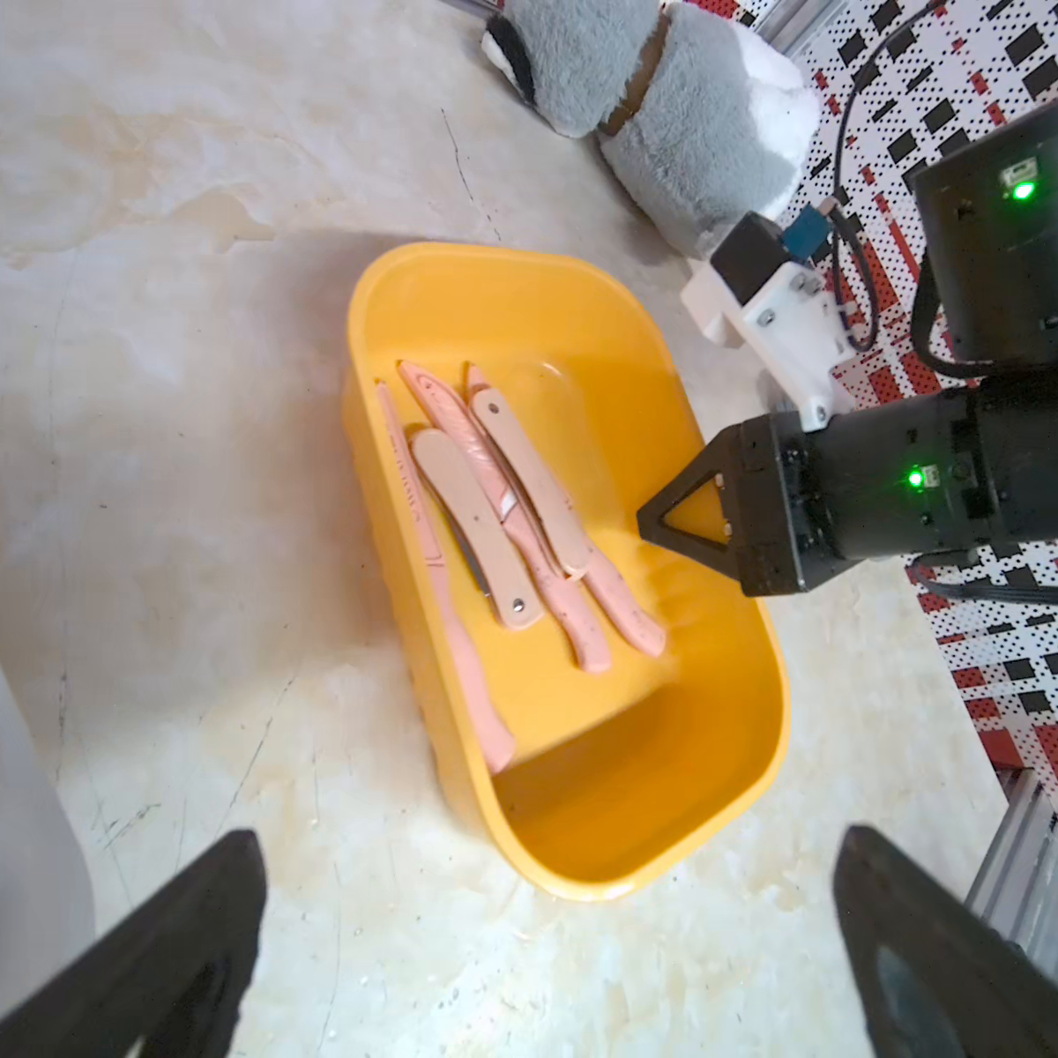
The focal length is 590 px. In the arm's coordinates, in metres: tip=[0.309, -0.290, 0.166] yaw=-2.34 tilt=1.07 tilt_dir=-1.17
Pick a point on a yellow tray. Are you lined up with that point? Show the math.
Yellow tray: pixel (652, 747)
Going straight down, the gripper lands at: (294, 853)
Gap right in the image ≈ 0.165 m
Gap up in the image ≈ 0.043 m
Image right, in the arm's axes = (cos(yaw), sin(yaw)) = (cos(-2.34), sin(-2.34)) = (-0.696, -0.718)
Image up, in the arm's axes = (-sin(yaw), cos(yaw)) = (0.718, -0.696)
Move = gap right × image right + gap up × image up = 0.165 × (-0.696, -0.718) + 0.043 × (0.718, -0.696) = (-0.084, -0.148) m
Goal = tip + move = (0.309, -0.290) + (-0.084, -0.148) = (0.225, -0.438) m
Length of the move = √((-0.084)² + (-0.148)²) = 0.170 m
Lined up (within 0.02 m)? 0.170 ≥ 0.02, so no
